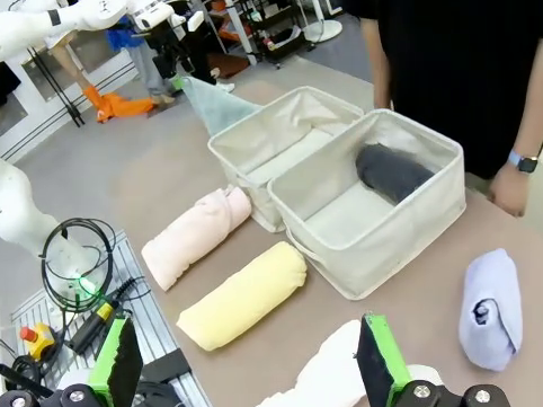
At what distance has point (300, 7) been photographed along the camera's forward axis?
3.205 m

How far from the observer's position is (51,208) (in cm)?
299.8

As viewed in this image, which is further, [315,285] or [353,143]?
[353,143]

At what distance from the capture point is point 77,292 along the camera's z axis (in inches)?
39.68

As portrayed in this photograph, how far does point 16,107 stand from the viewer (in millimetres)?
3740

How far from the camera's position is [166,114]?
11.032 feet

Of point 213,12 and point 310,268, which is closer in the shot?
point 310,268

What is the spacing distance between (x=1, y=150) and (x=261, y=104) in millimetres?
4008

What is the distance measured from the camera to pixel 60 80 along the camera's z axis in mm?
3860

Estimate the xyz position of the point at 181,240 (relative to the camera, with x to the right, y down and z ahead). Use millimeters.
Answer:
(-173, 72, 777)

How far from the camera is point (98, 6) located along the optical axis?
0.752m

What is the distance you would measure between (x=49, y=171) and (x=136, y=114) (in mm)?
1022

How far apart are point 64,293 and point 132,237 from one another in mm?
282

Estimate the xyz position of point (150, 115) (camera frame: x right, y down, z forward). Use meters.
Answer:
(-1.073, -0.784, 3.476)

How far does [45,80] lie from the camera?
3.800 meters

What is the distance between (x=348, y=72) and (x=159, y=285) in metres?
2.487

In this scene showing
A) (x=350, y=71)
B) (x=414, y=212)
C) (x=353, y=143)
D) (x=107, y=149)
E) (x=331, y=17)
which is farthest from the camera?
(x=331, y=17)

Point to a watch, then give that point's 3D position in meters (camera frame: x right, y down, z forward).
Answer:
(517, 162), at (0.448, -0.073, 0.648)
